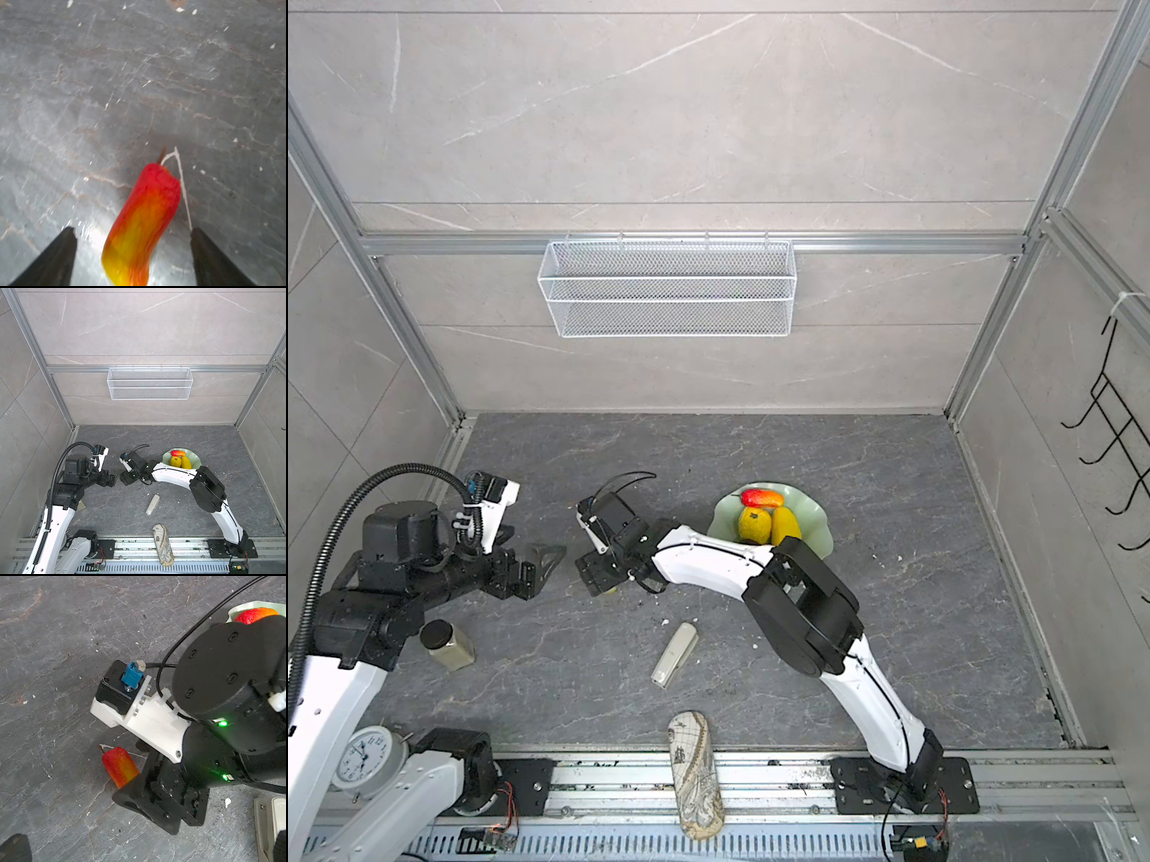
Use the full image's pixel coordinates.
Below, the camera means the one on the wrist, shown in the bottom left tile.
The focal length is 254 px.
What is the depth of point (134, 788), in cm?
22.2
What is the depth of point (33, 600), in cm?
45.5
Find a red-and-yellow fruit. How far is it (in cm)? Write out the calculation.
Position in the image: (120, 766)
Edges: (108, 772), (132, 759)
Apparent span = sqrt((132 - 108)**2 + (772 - 759)**2) = 27 px
Actual span ~ 3.4 cm
Depth = focal length * actual span / apparent span = 254 * 3.4 / 27 = 32.0 cm
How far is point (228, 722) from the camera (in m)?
0.14
